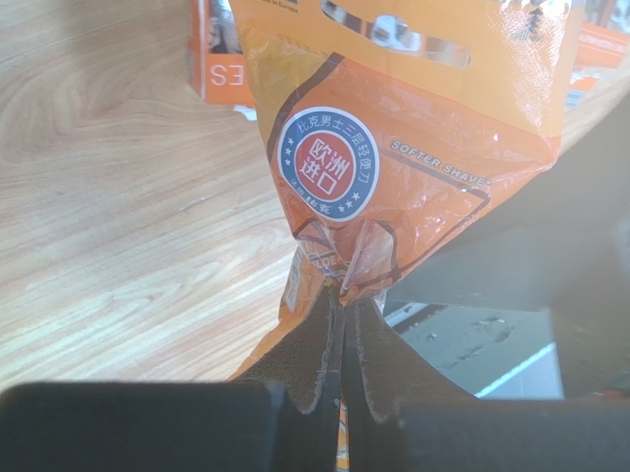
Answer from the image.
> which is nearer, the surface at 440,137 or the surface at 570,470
surface at 570,470
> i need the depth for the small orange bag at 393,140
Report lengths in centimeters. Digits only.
11.3
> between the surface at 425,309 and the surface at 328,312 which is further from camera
surface at 425,309
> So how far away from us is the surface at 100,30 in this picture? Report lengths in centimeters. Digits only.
18.5
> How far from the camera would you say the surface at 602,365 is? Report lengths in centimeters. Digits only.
14.8
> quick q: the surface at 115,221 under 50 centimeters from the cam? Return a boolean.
True
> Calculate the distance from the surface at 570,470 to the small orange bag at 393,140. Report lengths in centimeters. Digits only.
9.0
